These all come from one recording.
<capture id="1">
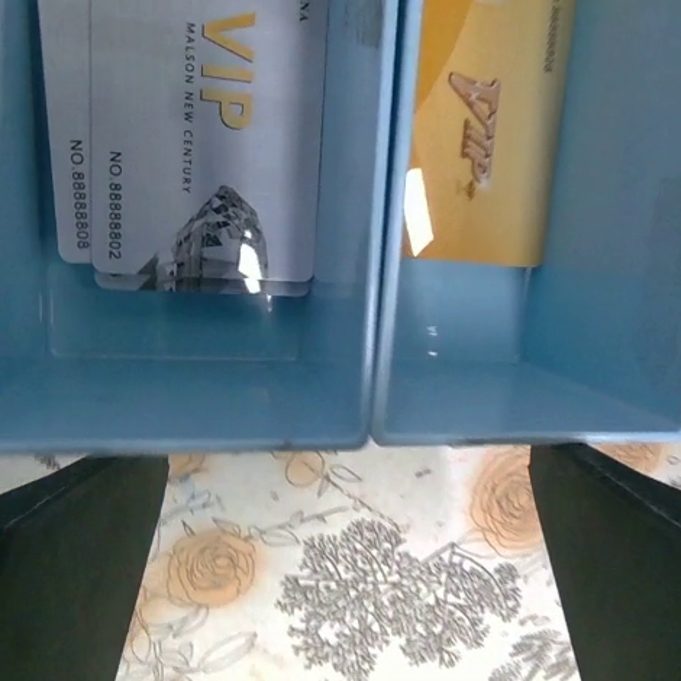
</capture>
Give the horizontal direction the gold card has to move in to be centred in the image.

left

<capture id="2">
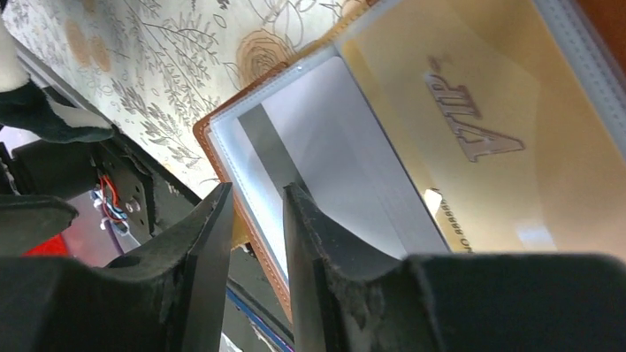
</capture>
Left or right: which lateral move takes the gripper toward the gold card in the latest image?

right

